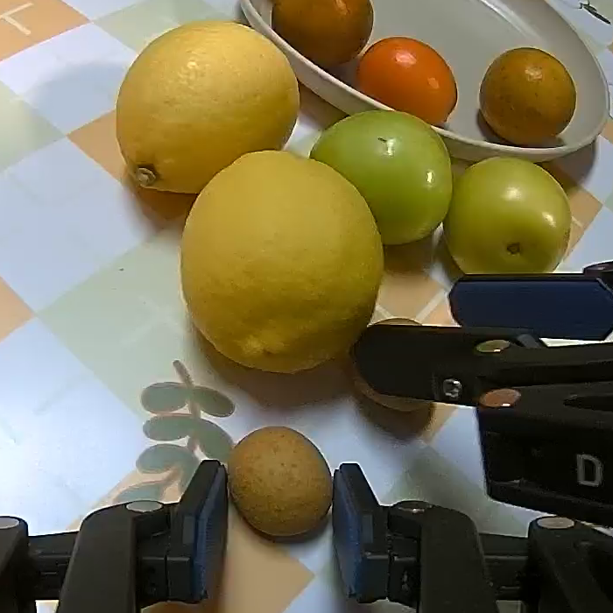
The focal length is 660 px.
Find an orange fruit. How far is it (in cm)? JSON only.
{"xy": [399, 72], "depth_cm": 24.0}
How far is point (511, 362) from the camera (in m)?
0.127
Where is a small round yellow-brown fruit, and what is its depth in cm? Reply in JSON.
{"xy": [278, 471], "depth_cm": 15.1}
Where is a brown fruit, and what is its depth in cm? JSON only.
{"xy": [321, 12], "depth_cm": 24.0}
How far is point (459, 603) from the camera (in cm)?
7.5
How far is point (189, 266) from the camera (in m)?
0.168
